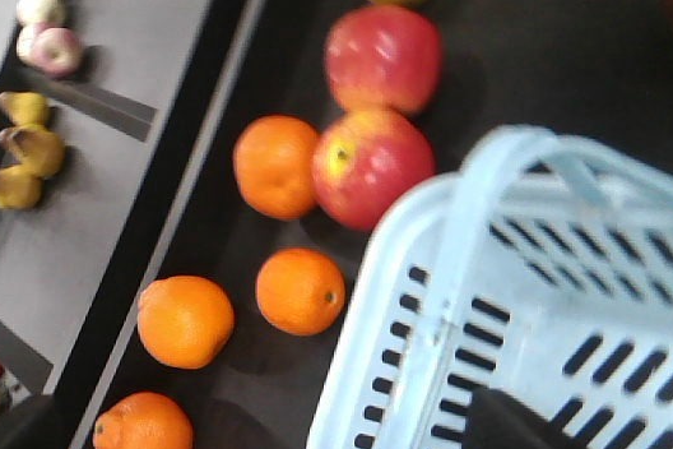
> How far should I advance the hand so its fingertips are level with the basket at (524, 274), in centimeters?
26.1 centimeters.
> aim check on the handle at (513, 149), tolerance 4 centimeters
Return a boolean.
False
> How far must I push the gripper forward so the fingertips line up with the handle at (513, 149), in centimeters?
10.3 centimeters.
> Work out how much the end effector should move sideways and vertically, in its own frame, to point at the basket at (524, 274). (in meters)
Right: 0.164 meters, then down: 0.071 meters.
